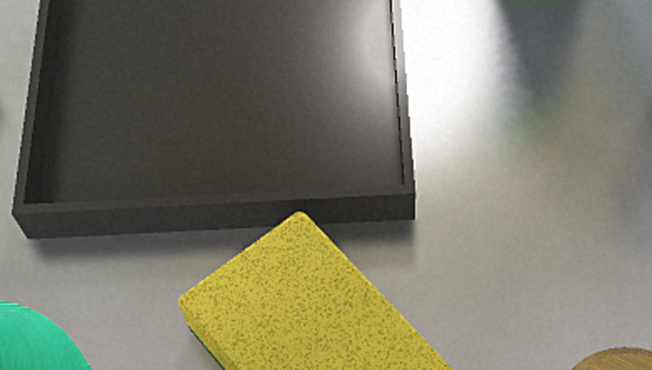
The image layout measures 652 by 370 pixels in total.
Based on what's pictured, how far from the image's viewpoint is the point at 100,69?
1.937ft

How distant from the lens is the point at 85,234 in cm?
53.6

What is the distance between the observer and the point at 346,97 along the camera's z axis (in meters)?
0.571

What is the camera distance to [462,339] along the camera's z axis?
49.6cm

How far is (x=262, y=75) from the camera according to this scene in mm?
582

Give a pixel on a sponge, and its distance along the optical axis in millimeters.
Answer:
[319, 354], 463 millimeters
